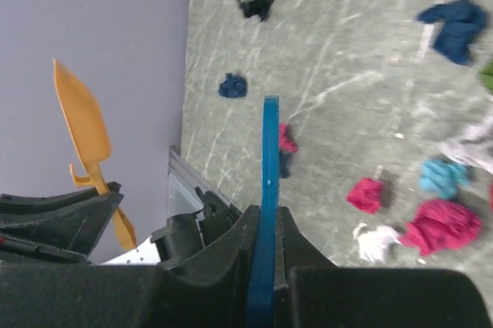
Looking down the gripper's axis, how far ahead of the tips is the yellow slotted scoop?
15.5 cm.

how far is the yellow slotted scoop off the gripper centerline, left or right?
18.4 cm to the left.

